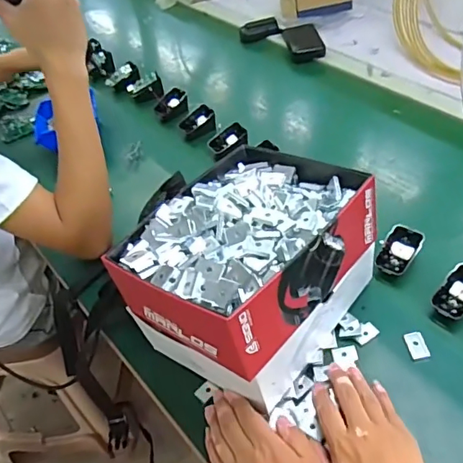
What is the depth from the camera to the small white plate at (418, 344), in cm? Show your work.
Edges: (410, 332), (422, 360)
Physical span across the line of sight ≈ 3.5 cm
Span in the image = √((422 − 410)² + (360 − 332)²) = 30 px
Focal length ≈ 500 px
Depth = focal length × physical span ÷ span in the image = 500 × 3.5 ÷ 30 = 58.3 cm
